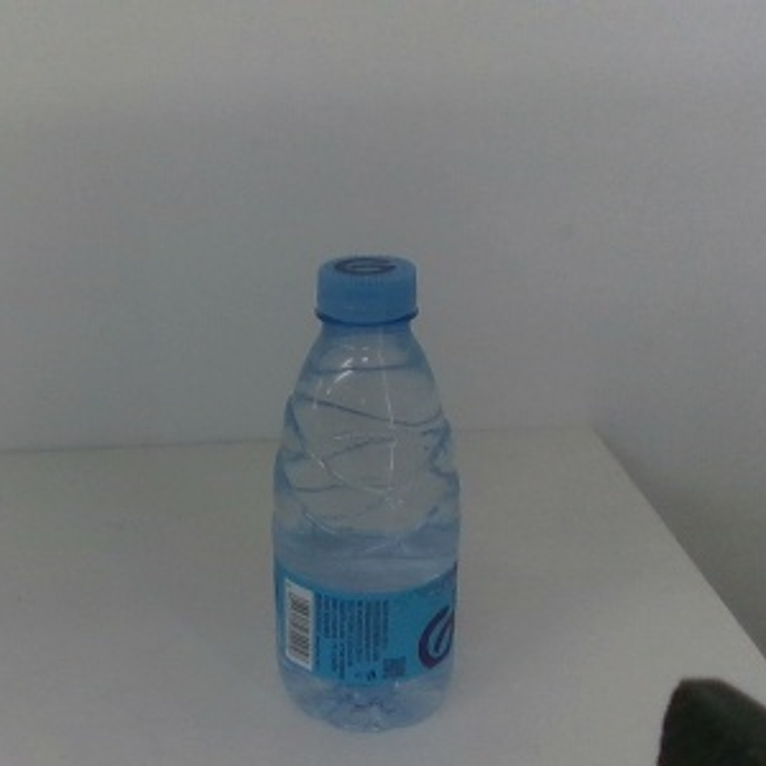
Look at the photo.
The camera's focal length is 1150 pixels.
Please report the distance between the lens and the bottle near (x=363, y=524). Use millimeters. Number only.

390

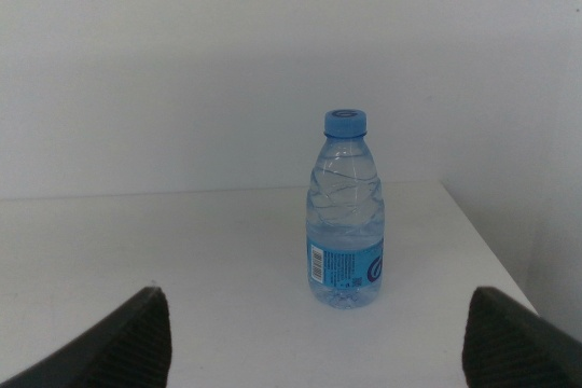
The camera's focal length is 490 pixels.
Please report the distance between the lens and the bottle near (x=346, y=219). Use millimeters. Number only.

390

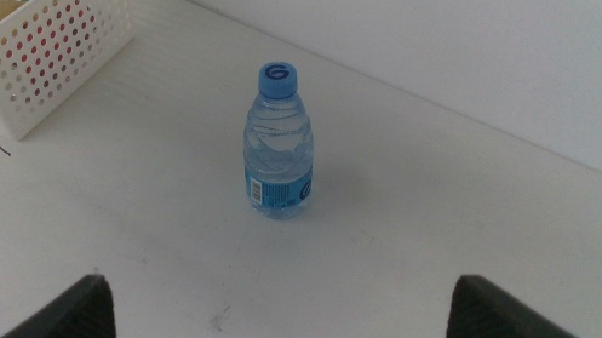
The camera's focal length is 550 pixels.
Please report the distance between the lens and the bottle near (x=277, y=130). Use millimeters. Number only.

456

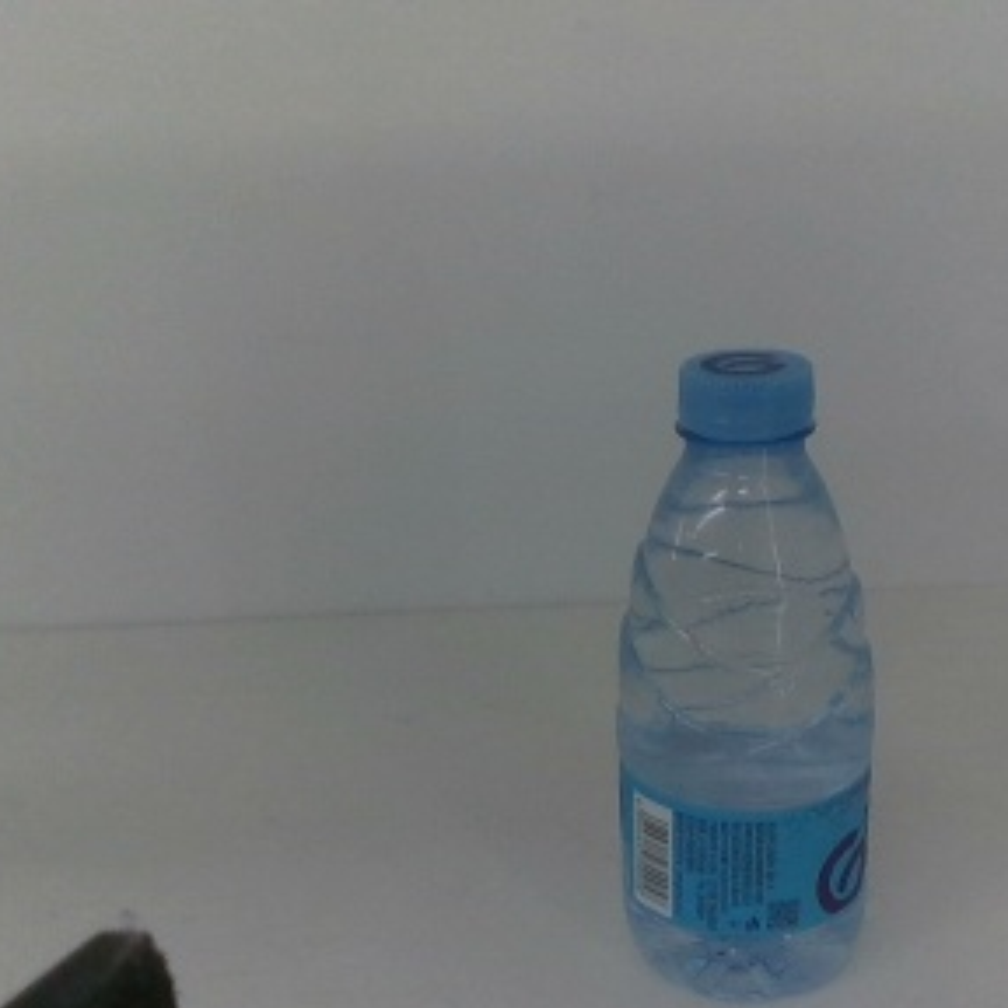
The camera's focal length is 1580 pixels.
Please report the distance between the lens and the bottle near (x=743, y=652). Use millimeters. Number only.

387

